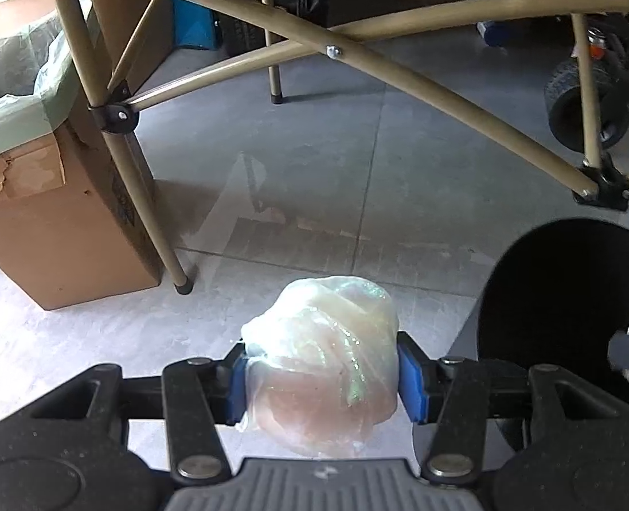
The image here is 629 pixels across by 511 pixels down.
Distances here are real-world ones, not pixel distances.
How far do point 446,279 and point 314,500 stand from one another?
54.1cm

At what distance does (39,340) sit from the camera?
1.732 ft

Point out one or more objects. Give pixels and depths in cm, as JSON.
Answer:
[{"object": "cardboard box", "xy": [43, 220], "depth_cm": 40.6}]

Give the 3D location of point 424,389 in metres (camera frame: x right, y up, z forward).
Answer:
(0.026, -0.033, 0.098)

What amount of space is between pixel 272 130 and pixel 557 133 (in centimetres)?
52.9

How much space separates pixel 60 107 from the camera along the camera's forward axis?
314 mm

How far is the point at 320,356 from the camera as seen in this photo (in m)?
0.118

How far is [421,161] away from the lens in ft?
2.246

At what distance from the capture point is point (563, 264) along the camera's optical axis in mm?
316

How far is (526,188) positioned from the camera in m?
0.646

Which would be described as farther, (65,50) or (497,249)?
(497,249)

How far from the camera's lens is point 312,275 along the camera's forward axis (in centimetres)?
57.6

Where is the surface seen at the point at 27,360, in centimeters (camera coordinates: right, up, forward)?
(-42.0, -15.8, 50.9)

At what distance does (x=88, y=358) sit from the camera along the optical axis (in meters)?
0.515

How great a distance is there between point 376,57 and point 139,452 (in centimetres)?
48.7

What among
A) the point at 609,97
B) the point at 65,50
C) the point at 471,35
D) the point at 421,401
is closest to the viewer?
the point at 421,401

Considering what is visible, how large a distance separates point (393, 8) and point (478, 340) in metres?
1.058

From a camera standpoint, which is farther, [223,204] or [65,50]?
[223,204]
